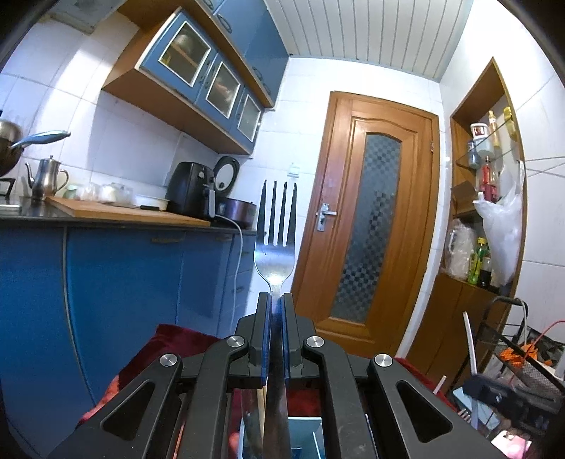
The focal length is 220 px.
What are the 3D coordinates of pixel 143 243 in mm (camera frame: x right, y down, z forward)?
(-404, 4, 569)

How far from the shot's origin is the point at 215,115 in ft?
3.27

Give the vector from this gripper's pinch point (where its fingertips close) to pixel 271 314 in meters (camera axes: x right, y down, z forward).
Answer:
(-0.003, 0.003, -0.023)

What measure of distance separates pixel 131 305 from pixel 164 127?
1.00 meters

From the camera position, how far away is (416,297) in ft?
4.00

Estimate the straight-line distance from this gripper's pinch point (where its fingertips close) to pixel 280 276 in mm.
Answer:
14

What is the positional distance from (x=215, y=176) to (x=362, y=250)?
41.58 inches

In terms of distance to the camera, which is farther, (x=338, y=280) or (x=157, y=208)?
(x=338, y=280)

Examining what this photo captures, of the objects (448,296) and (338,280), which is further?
(338,280)

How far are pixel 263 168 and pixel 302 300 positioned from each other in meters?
0.96

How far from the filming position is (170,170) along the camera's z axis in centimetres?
117.5

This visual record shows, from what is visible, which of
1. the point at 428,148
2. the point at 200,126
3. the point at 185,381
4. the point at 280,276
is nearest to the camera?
the point at 185,381

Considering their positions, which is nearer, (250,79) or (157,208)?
(157,208)

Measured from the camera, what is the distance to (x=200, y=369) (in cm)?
6.2

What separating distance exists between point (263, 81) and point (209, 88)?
0.51 meters

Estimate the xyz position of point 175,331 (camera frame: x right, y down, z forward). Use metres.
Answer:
(-0.214, 0.187, 0.394)

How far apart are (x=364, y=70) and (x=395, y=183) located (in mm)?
1026

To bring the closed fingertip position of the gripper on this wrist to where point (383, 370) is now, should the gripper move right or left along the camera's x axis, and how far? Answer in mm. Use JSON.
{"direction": "right", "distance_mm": 36}

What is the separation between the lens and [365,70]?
1.27 m

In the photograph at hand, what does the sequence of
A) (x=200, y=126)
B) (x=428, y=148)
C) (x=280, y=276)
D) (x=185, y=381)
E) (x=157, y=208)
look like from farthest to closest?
(x=428, y=148) → (x=200, y=126) → (x=157, y=208) → (x=280, y=276) → (x=185, y=381)

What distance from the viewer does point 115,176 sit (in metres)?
0.82

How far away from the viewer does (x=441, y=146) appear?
3.753ft

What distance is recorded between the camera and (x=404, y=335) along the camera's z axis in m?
1.24

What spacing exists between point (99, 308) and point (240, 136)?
1254 mm

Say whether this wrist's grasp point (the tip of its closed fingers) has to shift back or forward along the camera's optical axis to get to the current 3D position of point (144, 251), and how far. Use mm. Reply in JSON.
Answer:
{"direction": "forward", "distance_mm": 447}

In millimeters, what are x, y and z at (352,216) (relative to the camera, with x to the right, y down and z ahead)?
(478, -162, 1333)

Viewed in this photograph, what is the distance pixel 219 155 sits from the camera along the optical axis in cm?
158.8
